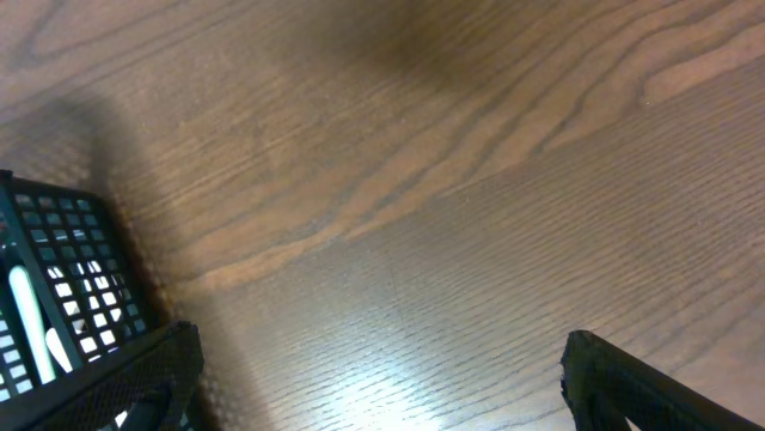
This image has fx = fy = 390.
| gripper lateral delta to the black basket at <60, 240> | left 0.201 m |
| the black basket offset from the jaw tips along pointing direction | 0.140 m |
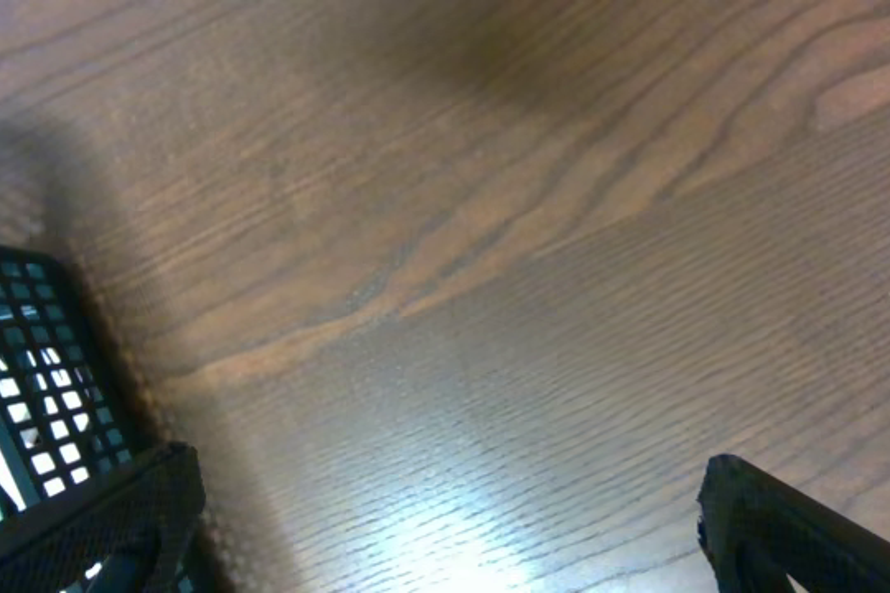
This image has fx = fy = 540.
| gripper lateral delta to the black basket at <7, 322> | left 0.202 m |
| the black basket offset from the jaw tips along pointing direction | 0.141 m |
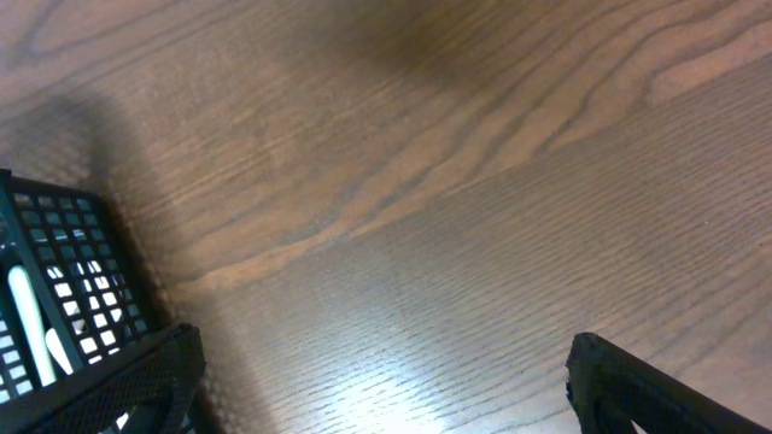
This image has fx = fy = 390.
| gripper lateral delta to the black basket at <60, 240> | left 0.202 m |
| the black basket offset from the jaw tips along pointing direction | 0.140 m |
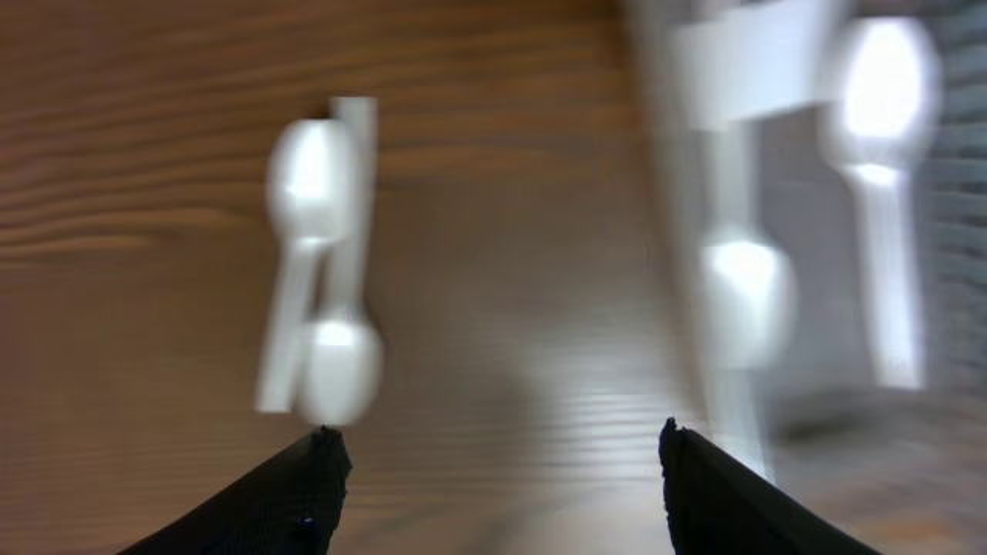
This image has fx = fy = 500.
| gripper lateral delta to the white spoon at <341, 378> | left 0.082 m |
| the white spoon at <341, 378> offset from the jaw tips along pointing direction | 0.146 m |
